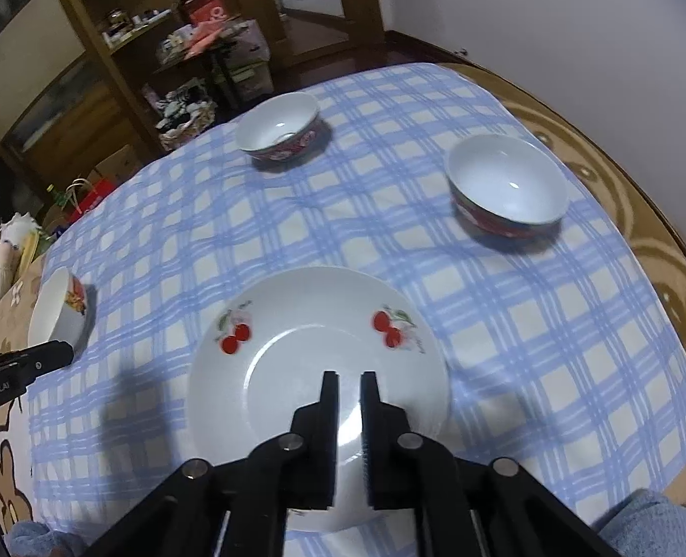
Prompt: Which is closer to the camera if you compare the surface at <428, 242> and the surface at <363, 56>?
[A] the surface at <363, 56>
[B] the surface at <428, 242>
Response: B

Prompt: Is it the surface at <133, 86> or the surface at <179, 495> that's closer to the camera?
[A] the surface at <179, 495>
[B] the surface at <133, 86>
Response: A

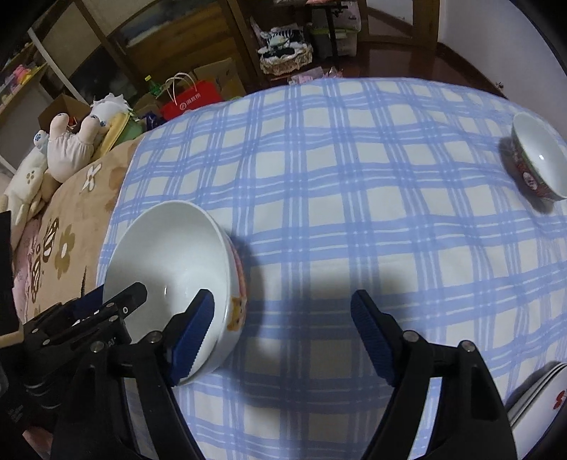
Prompt: Which is closer to the camera if you compare the surface at <195, 237> and the surface at <284, 405>?
[A] the surface at <195, 237>
[B] the surface at <284, 405>
Response: B

Prompt: Is it the surface at <450, 321> or the surface at <280, 57> that's closer to the camera?
[A] the surface at <280, 57>
[B] the surface at <450, 321>
Response: B

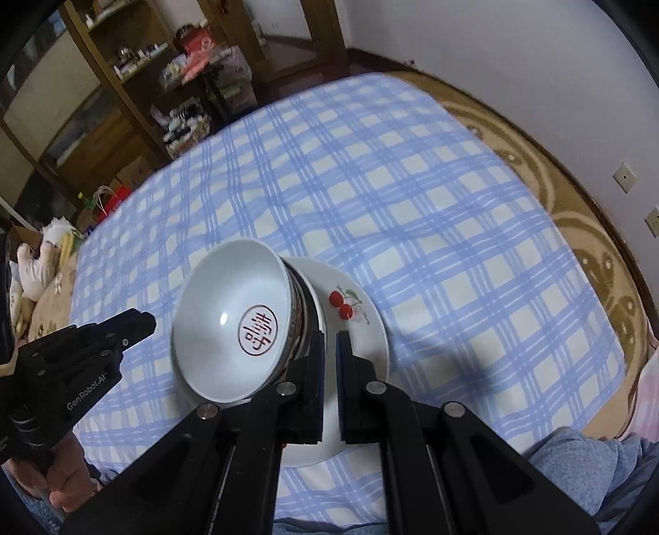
Prompt: Which is closer to the camera if you compare the surface at <412, 340> and the surface at <294, 194>?
[A] the surface at <412, 340>
[B] the surface at <294, 194>
Response: A

Prompt: Is it the surface at <457, 206> or the surface at <118, 227> that's closer to the camera?
[A] the surface at <118, 227>
[B] the surface at <457, 206>
Response: B

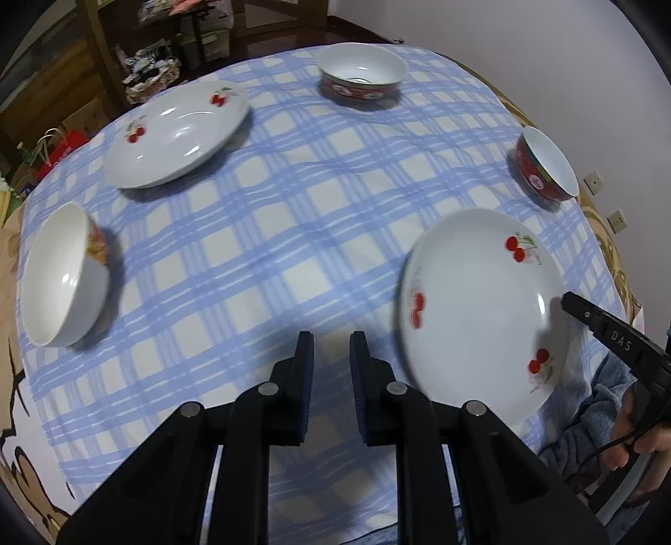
Prompt: Which is closer to the camera if you compare the surface at <466, 303> and the surface at <384, 421>?
[A] the surface at <384, 421>
[B] the surface at <466, 303>
Response: A

Prompt: Is it the surface at <363, 320> or the surface at <361, 177> that's closer to the camera?
[A] the surface at <363, 320>
[B] the surface at <361, 177>
Response: A

